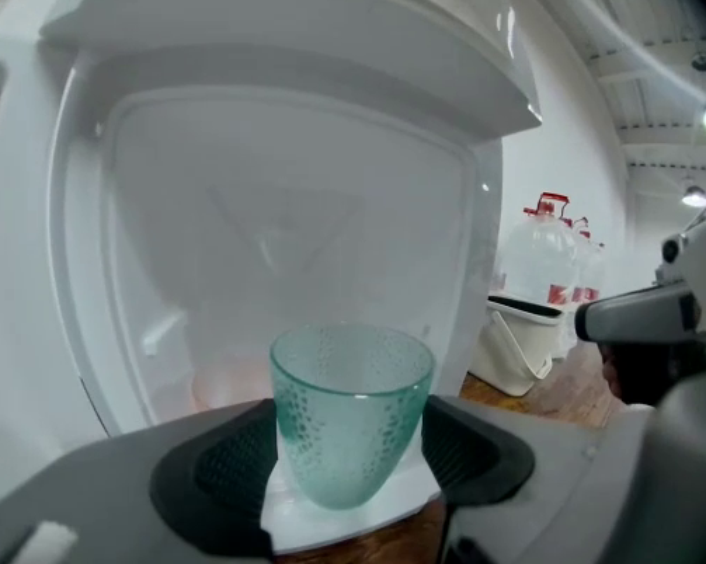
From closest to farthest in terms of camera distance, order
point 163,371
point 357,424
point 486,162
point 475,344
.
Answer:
point 357,424 < point 163,371 < point 486,162 < point 475,344

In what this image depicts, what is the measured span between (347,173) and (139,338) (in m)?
0.270

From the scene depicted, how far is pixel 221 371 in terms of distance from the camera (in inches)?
7.53

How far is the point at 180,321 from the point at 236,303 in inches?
3.46

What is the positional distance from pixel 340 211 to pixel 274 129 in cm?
12.6

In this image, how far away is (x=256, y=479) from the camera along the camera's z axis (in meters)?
0.058

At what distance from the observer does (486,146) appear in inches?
5.53

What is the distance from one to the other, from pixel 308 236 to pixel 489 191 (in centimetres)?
19.7

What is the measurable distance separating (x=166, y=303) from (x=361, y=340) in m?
0.158

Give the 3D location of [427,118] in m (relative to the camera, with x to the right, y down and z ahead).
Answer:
(0.051, -0.107, 0.119)

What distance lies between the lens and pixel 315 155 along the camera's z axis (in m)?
0.235

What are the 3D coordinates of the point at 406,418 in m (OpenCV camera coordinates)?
(0.021, 0.050, 0.069)

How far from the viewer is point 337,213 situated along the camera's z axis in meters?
0.265

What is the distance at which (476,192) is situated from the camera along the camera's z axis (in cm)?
14.7

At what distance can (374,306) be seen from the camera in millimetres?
272

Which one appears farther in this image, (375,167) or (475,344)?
(375,167)

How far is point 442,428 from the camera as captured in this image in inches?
2.76

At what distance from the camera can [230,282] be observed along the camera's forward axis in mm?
230

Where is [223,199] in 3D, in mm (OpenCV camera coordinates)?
(-146, -98, 210)

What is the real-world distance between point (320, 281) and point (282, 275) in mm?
51

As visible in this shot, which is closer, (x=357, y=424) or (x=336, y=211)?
(x=357, y=424)

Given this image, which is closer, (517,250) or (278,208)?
(278,208)

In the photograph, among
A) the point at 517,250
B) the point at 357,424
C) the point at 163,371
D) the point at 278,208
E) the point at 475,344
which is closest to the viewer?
the point at 357,424
